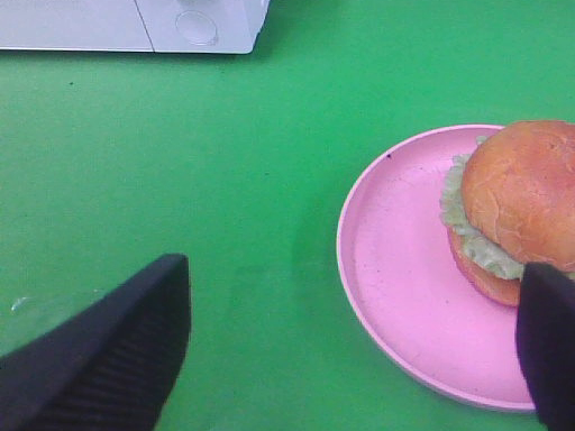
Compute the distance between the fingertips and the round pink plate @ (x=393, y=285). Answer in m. Around 0.255 m
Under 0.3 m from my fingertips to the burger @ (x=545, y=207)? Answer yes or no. Yes
